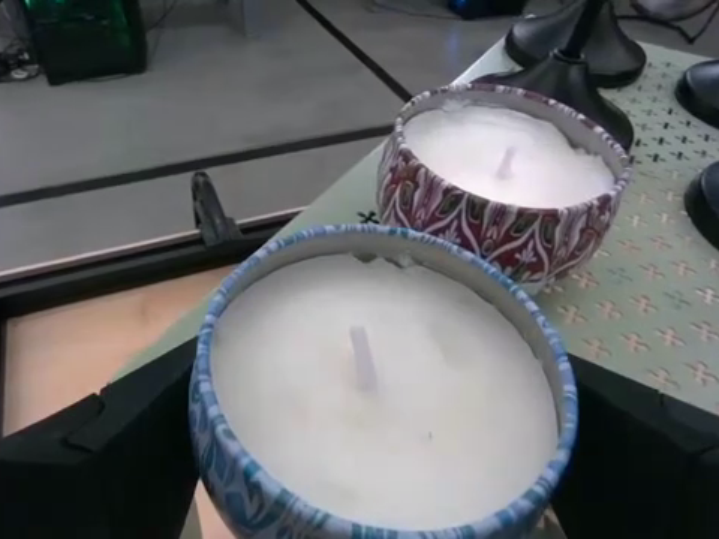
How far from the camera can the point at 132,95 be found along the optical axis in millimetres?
2227

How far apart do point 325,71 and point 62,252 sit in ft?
5.205

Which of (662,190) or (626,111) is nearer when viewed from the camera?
(662,190)

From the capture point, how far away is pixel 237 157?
6.198 ft

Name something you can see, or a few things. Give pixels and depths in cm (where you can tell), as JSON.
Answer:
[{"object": "blue-patterned tin", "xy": [384, 388], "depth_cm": 8.7}, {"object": "patterned red tin", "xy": [507, 172]}]

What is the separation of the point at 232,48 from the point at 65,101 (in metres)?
0.921

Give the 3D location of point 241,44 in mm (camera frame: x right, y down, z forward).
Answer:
(-657, -1255, 2656)

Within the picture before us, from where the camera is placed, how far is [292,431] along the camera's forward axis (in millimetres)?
78

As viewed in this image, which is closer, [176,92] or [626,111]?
[626,111]

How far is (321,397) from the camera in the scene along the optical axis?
0.083 meters

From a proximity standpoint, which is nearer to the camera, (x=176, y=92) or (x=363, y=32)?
(x=176, y=92)

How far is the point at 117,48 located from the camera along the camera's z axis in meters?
2.320

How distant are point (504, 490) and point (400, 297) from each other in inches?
1.55

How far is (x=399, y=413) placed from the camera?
0.276 ft

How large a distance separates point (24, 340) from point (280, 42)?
2763mm

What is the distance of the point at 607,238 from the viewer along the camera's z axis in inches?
6.41

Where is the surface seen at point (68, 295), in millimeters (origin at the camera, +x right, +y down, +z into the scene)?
(-186, 17, 294)

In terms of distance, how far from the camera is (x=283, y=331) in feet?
0.295
